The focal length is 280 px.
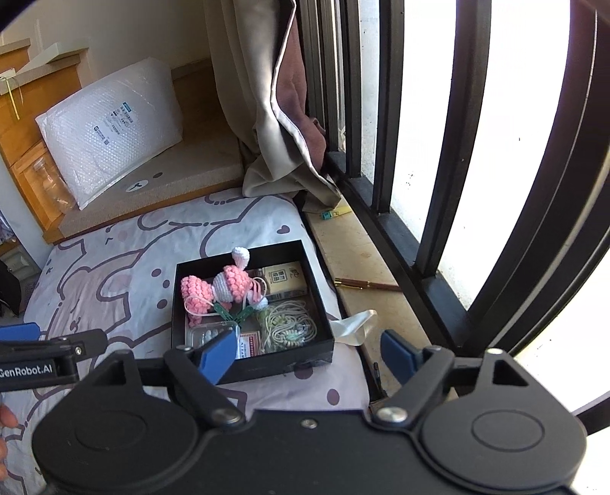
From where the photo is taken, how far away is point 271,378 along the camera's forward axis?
347 mm

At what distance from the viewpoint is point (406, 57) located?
0.278 metres

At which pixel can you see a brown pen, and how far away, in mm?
(366,284), 501 mm

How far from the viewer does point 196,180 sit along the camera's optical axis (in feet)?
1.983

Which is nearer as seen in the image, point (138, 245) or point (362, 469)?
point (362, 469)

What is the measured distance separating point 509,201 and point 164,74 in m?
0.944

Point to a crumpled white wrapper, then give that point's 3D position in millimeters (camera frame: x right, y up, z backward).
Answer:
(357, 324), at (67, -87, -401)

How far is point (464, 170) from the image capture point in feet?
0.802

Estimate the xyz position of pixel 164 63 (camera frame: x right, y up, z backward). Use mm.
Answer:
(-463, 635, -638)

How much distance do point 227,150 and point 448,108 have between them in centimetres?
59.0

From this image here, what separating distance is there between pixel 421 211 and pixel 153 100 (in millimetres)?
801

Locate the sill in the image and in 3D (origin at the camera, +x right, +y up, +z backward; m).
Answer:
(343, 244), at (0.068, 0.041, -0.583)

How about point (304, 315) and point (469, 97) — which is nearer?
point (469, 97)

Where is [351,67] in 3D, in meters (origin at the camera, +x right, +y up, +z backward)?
(0.067, 0.325, -0.383)

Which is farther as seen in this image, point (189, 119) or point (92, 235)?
point (189, 119)

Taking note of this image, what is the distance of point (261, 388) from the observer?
337mm

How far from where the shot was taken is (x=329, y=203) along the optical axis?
638mm

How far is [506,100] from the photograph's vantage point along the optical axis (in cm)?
20.8

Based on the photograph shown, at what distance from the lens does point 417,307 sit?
0.373 m

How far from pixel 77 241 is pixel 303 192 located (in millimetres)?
644
